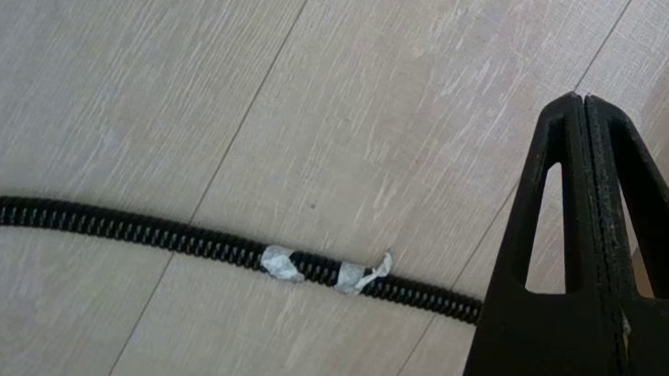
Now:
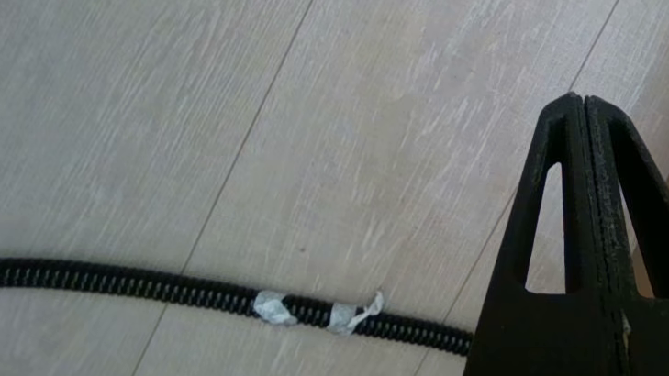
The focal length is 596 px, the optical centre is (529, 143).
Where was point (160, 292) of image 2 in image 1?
[167, 240]
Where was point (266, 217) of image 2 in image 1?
[277, 171]
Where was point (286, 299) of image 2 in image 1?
[294, 255]
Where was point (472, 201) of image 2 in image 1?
[487, 166]
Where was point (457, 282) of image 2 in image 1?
[468, 249]
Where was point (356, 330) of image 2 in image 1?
[363, 291]
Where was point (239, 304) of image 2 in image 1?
[246, 258]
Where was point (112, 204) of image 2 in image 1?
[121, 148]
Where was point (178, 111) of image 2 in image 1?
[191, 56]
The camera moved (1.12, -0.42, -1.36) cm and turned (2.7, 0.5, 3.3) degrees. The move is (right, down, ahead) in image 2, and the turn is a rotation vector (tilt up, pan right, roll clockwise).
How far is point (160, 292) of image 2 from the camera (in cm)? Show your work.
Match in image 1: (167, 240)
Lens distortion: small
Without the rotation = (167, 240) rotated by (-2.7, -0.5, -3.3) degrees = (163, 291)
Parallax in x = 163 - 160 = 3 px, too small to triangulate
Depth ≈ 44.5 cm
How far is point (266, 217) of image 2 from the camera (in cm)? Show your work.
Match in image 1: (277, 171)
Lens distortion: small
Without the rotation = (277, 171) rotated by (-2.7, -0.5, -3.3) degrees = (273, 214)
Parallax in x = 273 - 266 = 7 px, too small to triangulate
Depth ≈ 45.7 cm
